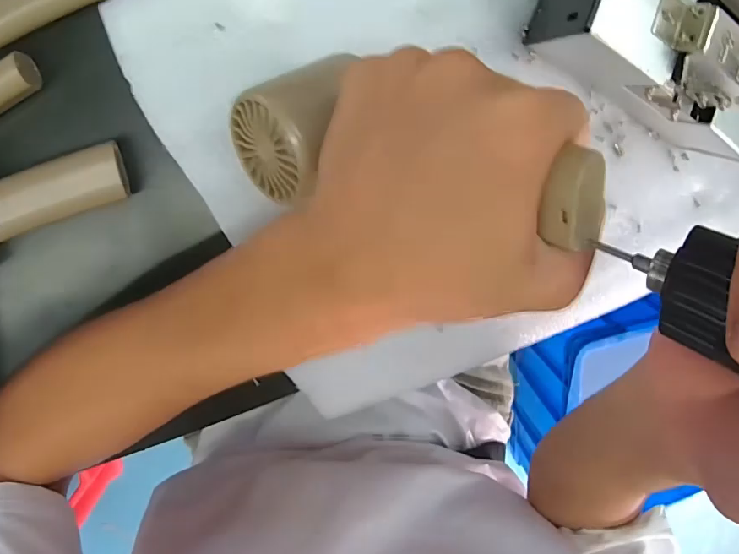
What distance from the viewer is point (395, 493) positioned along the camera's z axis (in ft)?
1.002

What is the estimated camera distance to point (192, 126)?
251mm

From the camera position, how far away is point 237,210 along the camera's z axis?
0.263 meters

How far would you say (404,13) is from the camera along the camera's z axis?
24.7cm

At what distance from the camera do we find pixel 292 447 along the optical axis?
38.6cm

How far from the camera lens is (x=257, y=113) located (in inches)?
8.04

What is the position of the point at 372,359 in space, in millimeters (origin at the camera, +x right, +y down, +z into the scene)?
(2, 48, 300)

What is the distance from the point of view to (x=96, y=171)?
24.7 cm

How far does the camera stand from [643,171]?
0.289 meters

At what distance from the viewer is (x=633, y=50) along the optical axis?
0.643ft

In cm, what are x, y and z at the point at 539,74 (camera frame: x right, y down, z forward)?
(9.6, -11.1, 26.4)
